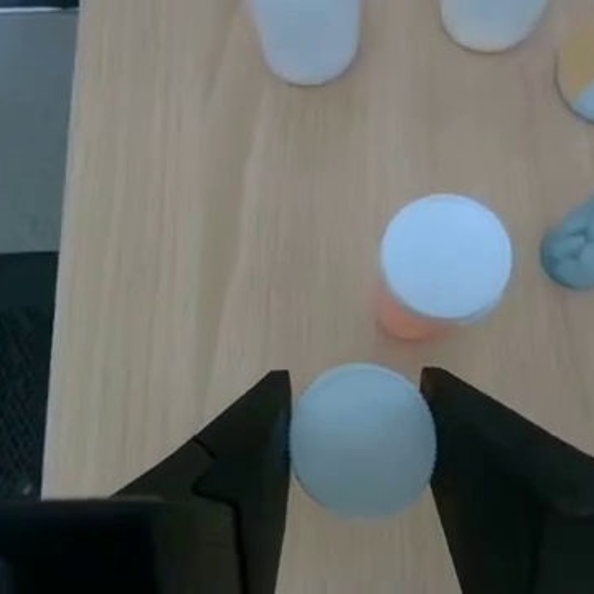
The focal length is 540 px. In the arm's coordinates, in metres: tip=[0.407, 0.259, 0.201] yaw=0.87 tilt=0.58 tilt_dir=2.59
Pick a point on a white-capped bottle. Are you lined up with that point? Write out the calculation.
White-capped bottle: pixel (360, 438)
Spot straight below the gripper: (353, 395)
Gap right in the picture ≈ 0.001 m
Gap up in the picture ≈ -0.008 m
Picture right, in the arm's axes = (cos(yaw), sin(yaw)) = (cos(0.87), sin(0.87)) = (0.645, 0.764)
Picture up, in the arm's axes = (-sin(yaw), cos(yaw)) = (-0.764, 0.645)
Move = gap right · picture right + gap up · picture up = 0.001 · (0.645, 0.764) + (-0.008) · (-0.764, 0.645) = (0.007, -0.004) m
Goal = tip + move = (0.407, 0.259) + (0.007, -0.004) = (0.414, 0.255) m
Length of the move = √(0.007² + (-0.004)²) = 0.008 m
Lined up (within 0.02 m)? 0.008 < 0.02, so yes
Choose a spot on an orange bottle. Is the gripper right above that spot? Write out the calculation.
Orange bottle: pixel (441, 263)
Spot straight below the gripper: (353, 395)
Gap right in the picture ≈ 0.018 m
Gap up in the picture ≈ 0.025 m
Picture right, in the arm's axes = (cos(yaw), sin(yaw)) = (cos(0.87), sin(0.87)) = (0.645, 0.764)
Picture up, in the arm's axes = (-sin(yaw), cos(yaw)) = (-0.764, 0.645)
Move = gap right · picture right + gap up · picture up = 0.018 · (0.645, 0.764) + 0.025 · (-0.764, 0.645) = (-0.007, 0.030) m
Goal = tip + move = (0.407, 0.259) + (-0.007, 0.030) = (0.400, 0.289) m
Length of the move = √((-0.007)² + 0.030²) = 0.031 m
Lined up (within 0.02 m)? 0.031 ≥ 0.02, so no
